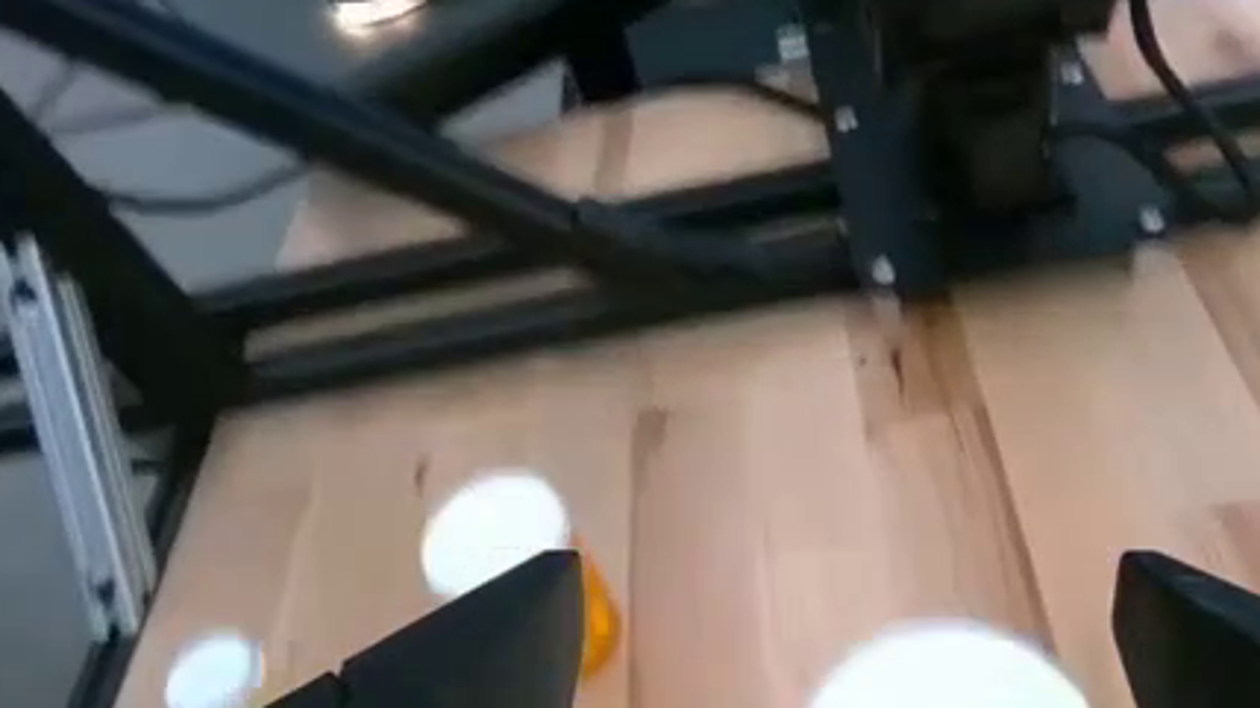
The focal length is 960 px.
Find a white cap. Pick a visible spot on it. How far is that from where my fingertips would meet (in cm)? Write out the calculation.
Where the fingertips would meet: pixel (859, 589), depth ≈ 10.9 cm
White cap: pixel (500, 521), depth ≈ 28.3 cm
Ahead = object depth − fingertip depth = 28.3 − 10.9 = 17.4 cm
Right of the fingertips ≈ -8.9 cm
Down from the fingertips ≈ 1.0 cm
Distance = √(ahead² + right² + down²) = √(17.4² + (-8.9)² + 1.0²) = 19.6 cm
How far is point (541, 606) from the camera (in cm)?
9.0
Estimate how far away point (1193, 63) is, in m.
0.463
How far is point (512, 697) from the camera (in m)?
0.084
